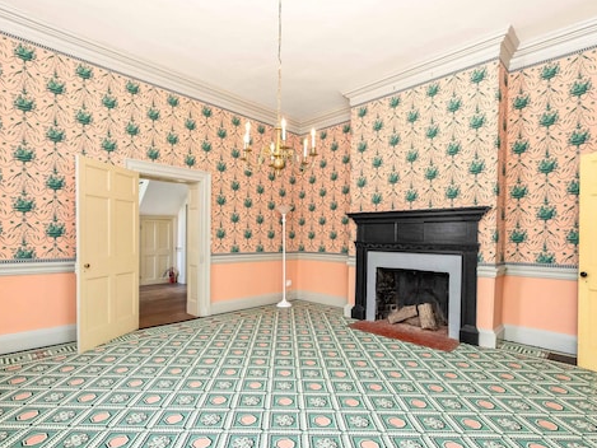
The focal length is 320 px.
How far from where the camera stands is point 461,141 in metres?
3.97

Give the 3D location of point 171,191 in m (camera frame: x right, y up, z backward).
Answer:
(-3.36, 0.83, -8.52)

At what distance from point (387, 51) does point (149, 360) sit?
442cm

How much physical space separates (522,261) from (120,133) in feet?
17.2

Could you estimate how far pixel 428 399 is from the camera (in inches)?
93.0

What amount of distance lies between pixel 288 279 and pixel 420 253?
2.71 meters

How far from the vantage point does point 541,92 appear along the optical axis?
3.77 metres

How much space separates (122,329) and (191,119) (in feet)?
10.00

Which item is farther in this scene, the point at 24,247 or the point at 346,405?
the point at 24,247

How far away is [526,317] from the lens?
372 centimetres

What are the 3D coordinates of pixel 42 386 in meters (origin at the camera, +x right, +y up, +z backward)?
(-2.07, -1.32, -2.54)

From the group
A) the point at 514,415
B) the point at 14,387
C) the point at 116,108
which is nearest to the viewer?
the point at 514,415

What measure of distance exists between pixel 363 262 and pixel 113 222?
3.38m

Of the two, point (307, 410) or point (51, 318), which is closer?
point (307, 410)

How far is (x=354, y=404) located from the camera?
2.28m

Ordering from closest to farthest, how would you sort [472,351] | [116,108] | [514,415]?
[514,415]
[472,351]
[116,108]

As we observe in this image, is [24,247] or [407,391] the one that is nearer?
[407,391]

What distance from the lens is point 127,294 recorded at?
4.02 m

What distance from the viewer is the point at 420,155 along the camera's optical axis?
4325 mm

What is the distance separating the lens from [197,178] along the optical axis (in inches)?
192

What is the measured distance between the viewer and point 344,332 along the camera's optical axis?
4.05 metres

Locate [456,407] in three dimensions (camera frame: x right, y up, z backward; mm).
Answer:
(1139, -1332, -2227)

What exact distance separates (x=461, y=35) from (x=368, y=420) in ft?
13.3
